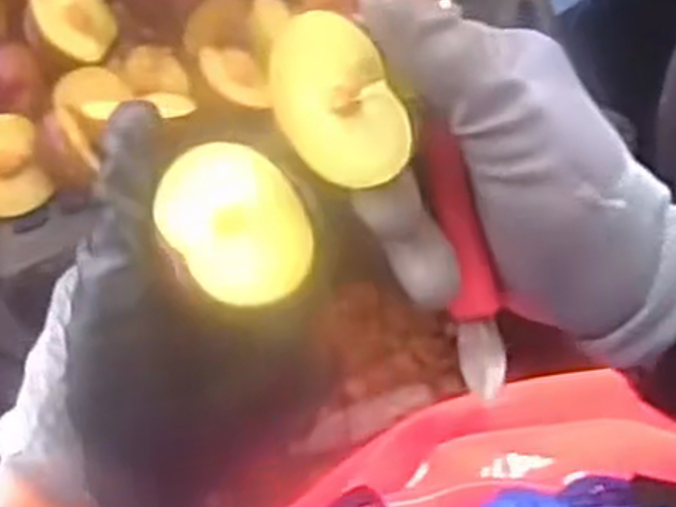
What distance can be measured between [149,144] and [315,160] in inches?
2.10

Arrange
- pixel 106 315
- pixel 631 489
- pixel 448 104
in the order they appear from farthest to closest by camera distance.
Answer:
pixel 631 489 > pixel 106 315 > pixel 448 104

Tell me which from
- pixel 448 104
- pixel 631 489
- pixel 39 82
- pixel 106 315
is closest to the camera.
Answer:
pixel 448 104

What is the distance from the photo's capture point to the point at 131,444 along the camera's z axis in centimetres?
36.4

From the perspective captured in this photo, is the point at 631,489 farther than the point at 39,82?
No

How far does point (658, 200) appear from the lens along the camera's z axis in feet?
1.131

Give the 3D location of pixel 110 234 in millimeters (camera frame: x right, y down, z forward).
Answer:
(-70, -6, 354)

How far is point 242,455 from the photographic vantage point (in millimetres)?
371

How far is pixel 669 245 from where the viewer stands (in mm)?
339

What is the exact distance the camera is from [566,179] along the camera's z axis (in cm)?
33.1

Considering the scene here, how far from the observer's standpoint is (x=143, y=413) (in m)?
0.364

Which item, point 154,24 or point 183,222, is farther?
point 154,24

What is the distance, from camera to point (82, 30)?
63.7 centimetres

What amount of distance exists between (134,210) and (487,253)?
0.111 meters

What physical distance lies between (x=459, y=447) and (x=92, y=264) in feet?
0.814

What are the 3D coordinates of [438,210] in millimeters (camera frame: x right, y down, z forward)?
(32, -14, 356)

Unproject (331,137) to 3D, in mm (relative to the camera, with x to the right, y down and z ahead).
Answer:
(-2, -35, 344)

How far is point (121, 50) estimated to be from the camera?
67.1 cm

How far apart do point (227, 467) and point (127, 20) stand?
1.274 feet

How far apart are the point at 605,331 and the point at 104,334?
0.156 m

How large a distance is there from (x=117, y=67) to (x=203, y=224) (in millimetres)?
338

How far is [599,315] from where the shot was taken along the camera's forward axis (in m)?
0.351

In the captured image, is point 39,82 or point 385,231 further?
point 39,82
